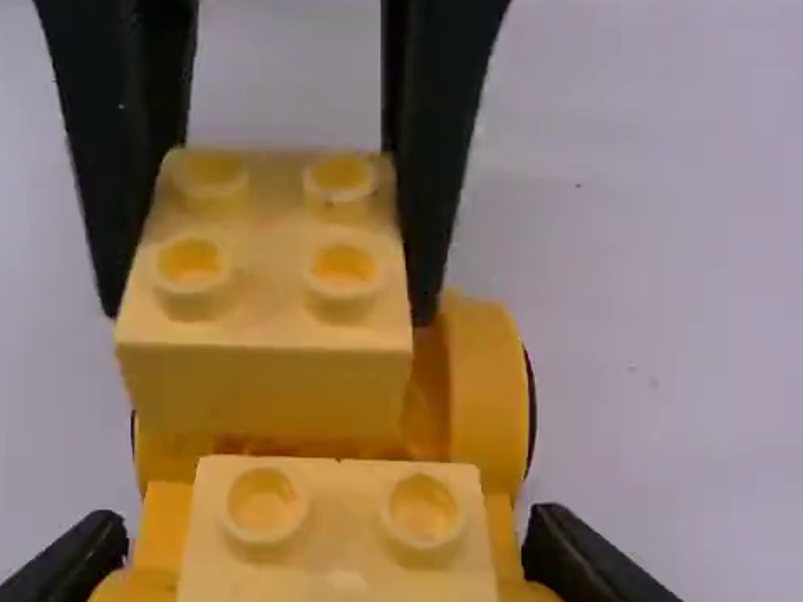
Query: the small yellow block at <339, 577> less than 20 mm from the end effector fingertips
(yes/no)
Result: No
